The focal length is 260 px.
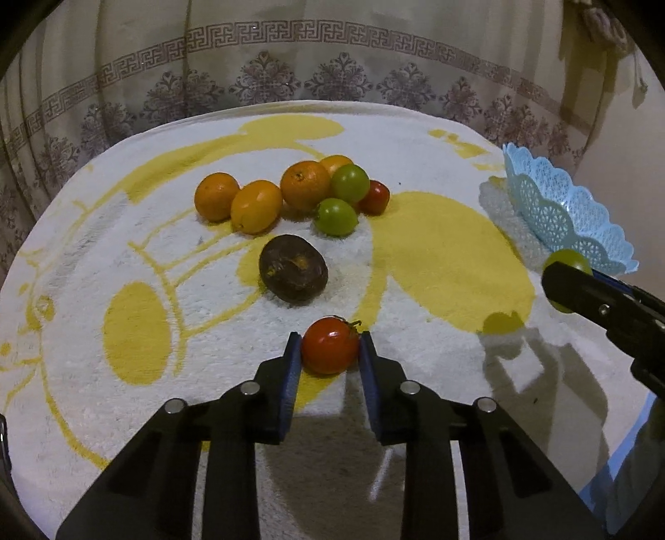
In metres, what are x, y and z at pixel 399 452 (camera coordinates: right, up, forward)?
(0.034, -0.086, 0.098)

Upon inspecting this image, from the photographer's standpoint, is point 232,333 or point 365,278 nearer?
point 232,333

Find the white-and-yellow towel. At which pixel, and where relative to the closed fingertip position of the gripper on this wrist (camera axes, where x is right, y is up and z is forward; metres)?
(437, 249), offset (0.082, 0.053, 0.053)

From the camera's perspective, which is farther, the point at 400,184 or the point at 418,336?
the point at 400,184

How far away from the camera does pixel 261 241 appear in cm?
17.7

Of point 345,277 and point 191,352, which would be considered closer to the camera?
point 191,352

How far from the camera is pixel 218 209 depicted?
17.5 cm

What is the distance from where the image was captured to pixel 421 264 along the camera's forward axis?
17.3cm

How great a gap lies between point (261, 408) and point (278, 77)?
0.537 meters

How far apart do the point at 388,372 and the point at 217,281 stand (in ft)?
0.386

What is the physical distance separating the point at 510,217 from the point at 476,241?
78 millimetres

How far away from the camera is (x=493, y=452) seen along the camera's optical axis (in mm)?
43

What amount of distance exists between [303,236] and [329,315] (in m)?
0.066

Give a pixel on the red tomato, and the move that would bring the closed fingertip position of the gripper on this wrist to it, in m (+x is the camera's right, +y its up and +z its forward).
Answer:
(331, 350), offset (0.001, 0.001, -0.022)

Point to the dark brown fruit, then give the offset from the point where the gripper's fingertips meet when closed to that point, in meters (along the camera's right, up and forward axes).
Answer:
[293,268], offset (-0.019, 0.037, 0.007)

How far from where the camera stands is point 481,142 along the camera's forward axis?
13.83 inches

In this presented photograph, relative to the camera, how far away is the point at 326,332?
4.38 inches

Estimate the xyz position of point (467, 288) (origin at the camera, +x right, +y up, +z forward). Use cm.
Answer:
(9.7, -1.0, 16.2)

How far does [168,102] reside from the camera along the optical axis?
34.1cm

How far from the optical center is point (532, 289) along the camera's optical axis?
160 millimetres
